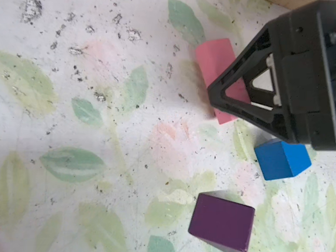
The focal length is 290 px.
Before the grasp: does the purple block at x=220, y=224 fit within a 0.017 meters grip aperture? No.
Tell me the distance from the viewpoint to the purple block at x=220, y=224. 0.205 meters.
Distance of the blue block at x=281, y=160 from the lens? 0.242 meters.
